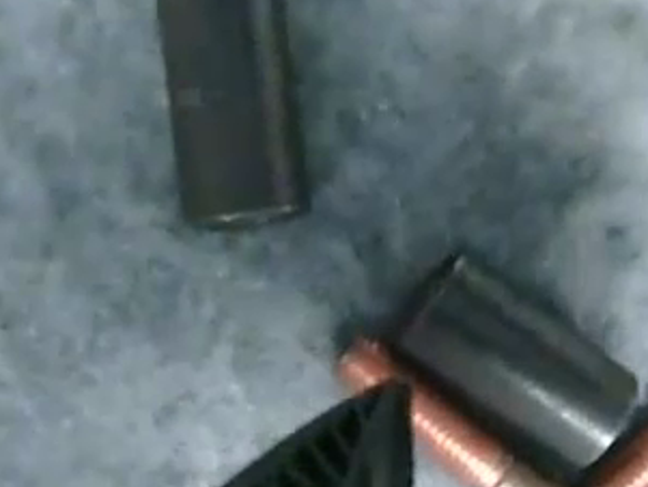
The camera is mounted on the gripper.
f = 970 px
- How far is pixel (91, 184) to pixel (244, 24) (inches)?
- Approximately 1.3 in.
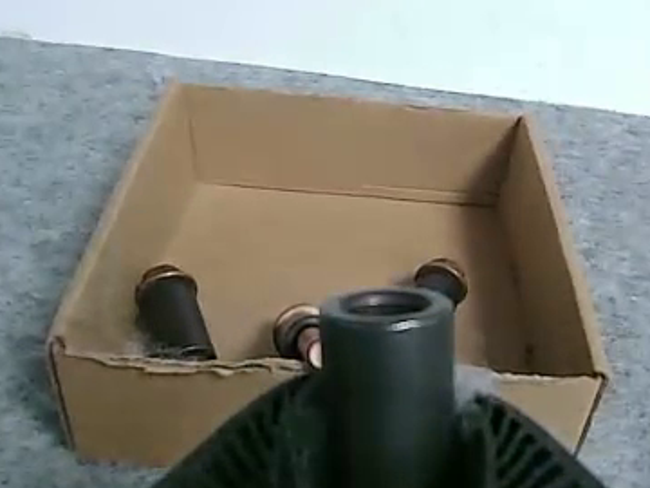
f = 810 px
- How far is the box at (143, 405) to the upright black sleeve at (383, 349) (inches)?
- Approximately 5.7 in.
